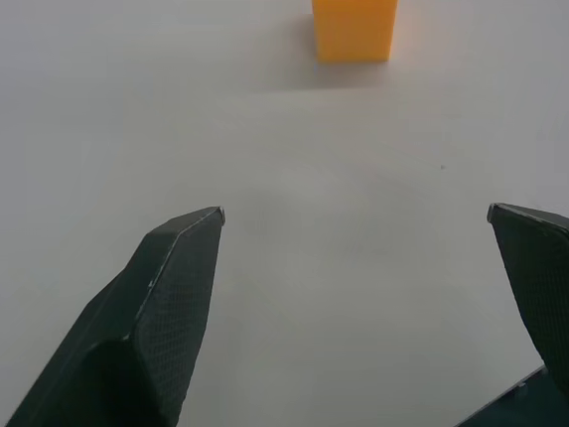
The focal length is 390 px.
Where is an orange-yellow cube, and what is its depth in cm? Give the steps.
Pixel: (355, 5)
Endpoints: (312, 6), (397, 6)
Span in the image = 397 − 312 = 85 px
Real span ≈ 3.1 cm
Distance = focal length × real span ÷ span in the image = 390 × 3.1 ÷ 85 = 14.2 cm
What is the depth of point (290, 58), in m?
0.170
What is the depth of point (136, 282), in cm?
6.2
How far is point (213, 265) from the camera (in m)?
0.092
